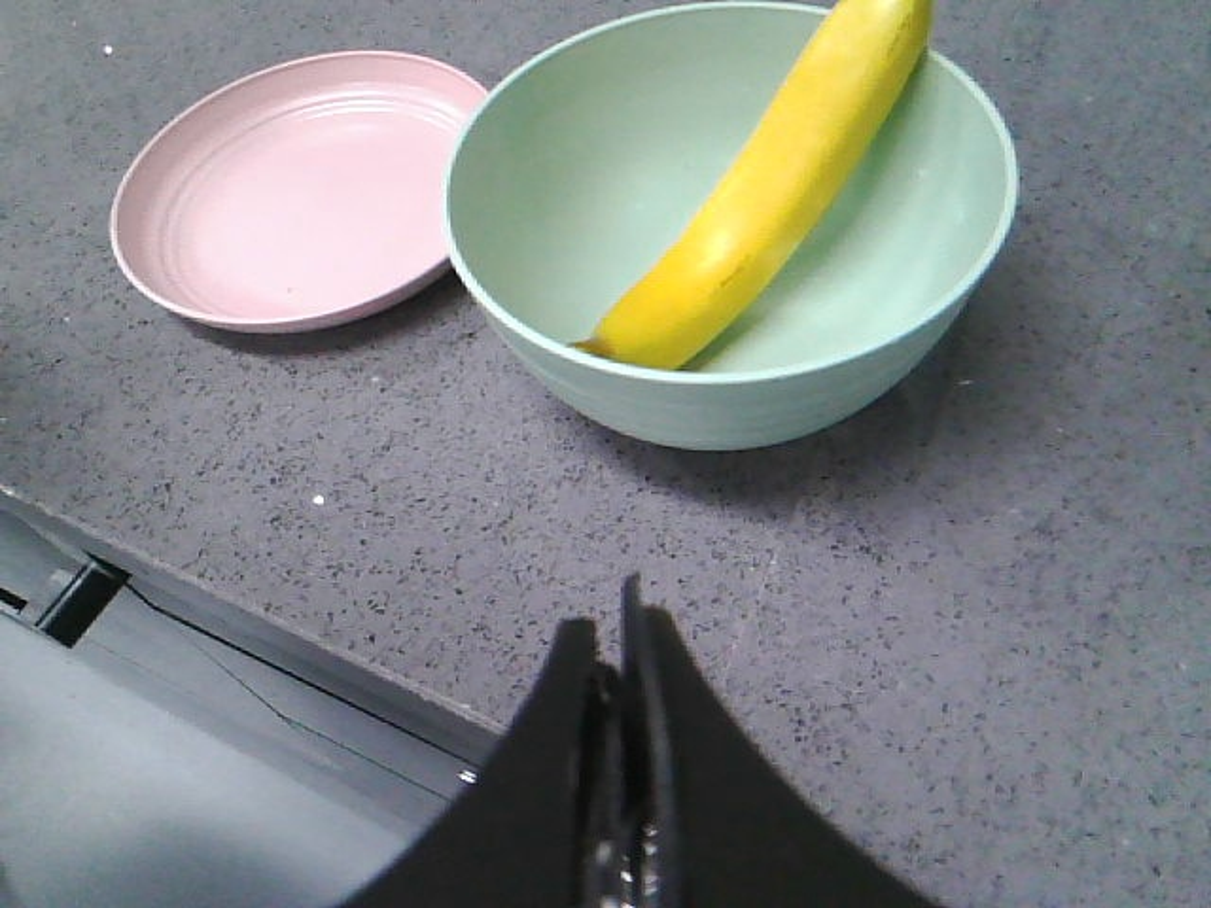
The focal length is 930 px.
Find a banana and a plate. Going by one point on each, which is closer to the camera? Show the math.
Banana: at (814, 133), depth ≈ 34.6 cm
Plate: at (279, 212), depth ≈ 47.8 cm
Comparison: 34.6 < 47.8
Closer: banana
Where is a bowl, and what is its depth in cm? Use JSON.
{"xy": [587, 159], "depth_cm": 40.2}
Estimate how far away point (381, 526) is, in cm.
36.7
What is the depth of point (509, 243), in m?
0.37
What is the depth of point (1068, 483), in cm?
34.6
